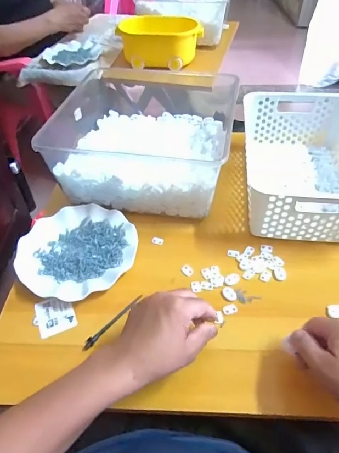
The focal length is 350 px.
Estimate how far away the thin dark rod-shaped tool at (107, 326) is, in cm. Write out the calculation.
Edge pixels: (84, 350), (139, 295)
Actual span across the view ≈ 10.7 cm
Span in the image = sqrt((139 - 84)^2 + (350 - 295)^2) = 78 px
Depth = focal length * actual span / span in the image = 350 * 10.7 / 78 = 48.0 cm
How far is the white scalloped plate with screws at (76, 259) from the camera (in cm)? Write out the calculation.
Edge pixels: (16, 252), (137, 251)
Actual span across the view ≈ 19.3 cm
Span in the image = sqrt((137 - 16)^2 + (252 - 251)^2) = 121 px
Depth = focal length * actual span / span in the image = 350 * 19.3 / 121 = 55.8 cm
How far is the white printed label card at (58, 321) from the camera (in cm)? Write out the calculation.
Edge pixels: (33, 324), (73, 308)
Actual span across the view ≈ 6.0 cm
Span in the image = sqrt((73 - 33)^2 + (324 - 308)^2) = 43 px
Depth = focal length * actual span / span in the image = 350 * 6.0 / 43 = 48.8 cm
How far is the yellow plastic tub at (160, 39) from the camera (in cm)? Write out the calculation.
Edge pixels: (116, 32), (203, 36)
Actual span across the view ≈ 26.0 cm
Span in the image = sqrt((203 - 116)^2 + (36 - 32)^2) = 87 px
Depth = focal length * actual span / span in the image = 350 * 26.0 / 87 = 104.6 cm
